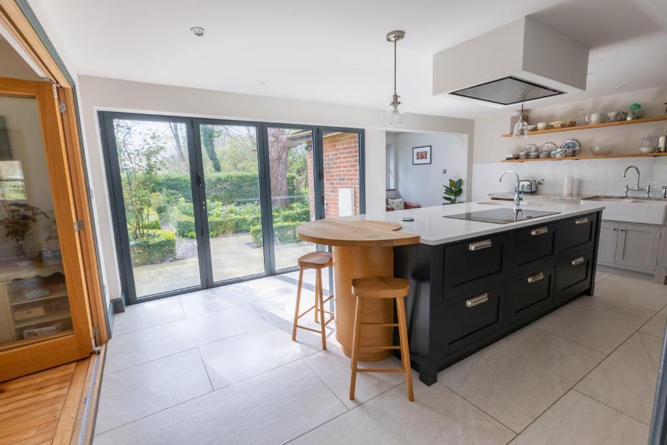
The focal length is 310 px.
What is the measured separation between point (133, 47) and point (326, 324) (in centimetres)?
264

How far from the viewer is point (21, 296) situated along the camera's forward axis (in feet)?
7.53

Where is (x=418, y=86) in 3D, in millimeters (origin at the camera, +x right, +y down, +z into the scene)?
(979, -1560, 3590)

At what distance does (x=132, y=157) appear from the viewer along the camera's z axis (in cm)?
324

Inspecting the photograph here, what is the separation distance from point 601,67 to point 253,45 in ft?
11.0

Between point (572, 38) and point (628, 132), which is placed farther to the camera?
point (628, 132)

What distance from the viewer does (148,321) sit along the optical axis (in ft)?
9.68

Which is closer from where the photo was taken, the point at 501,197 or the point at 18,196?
the point at 18,196

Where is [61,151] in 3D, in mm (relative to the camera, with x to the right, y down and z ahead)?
(-1903, -497, 2182)

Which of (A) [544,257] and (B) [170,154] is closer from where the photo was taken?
(A) [544,257]

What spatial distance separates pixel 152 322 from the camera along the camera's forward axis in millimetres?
2936

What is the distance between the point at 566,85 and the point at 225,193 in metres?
3.49

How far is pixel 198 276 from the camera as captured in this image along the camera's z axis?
3.73 meters

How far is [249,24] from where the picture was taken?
2.05m

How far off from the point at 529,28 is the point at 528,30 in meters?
0.02

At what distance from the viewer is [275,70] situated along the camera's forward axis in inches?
113

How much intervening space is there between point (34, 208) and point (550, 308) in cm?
428

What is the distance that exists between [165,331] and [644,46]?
15.5 ft

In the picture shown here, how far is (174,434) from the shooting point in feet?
5.41

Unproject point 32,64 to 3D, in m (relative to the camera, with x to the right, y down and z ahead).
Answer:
(-1.79, -0.94, 1.85)

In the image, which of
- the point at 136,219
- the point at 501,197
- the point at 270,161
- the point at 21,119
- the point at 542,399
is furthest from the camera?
the point at 501,197

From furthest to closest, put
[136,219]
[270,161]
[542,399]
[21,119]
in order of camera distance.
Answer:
[270,161]
[136,219]
[21,119]
[542,399]

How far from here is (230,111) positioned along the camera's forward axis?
3.50m
